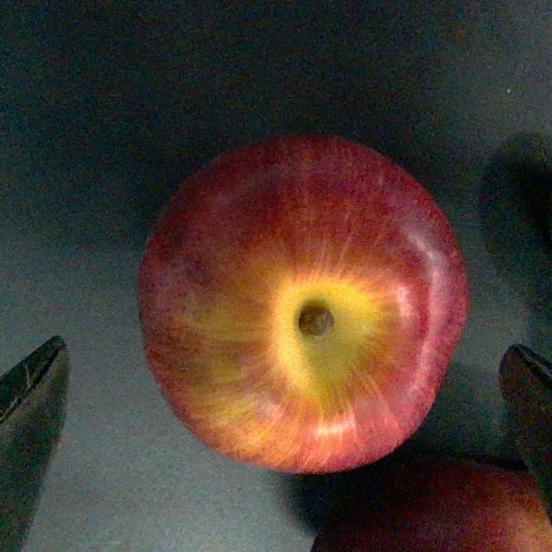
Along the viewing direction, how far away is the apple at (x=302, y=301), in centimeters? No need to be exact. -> Approximately 10 centimeters.
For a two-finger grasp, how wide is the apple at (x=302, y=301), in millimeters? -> Approximately 68 millimeters.
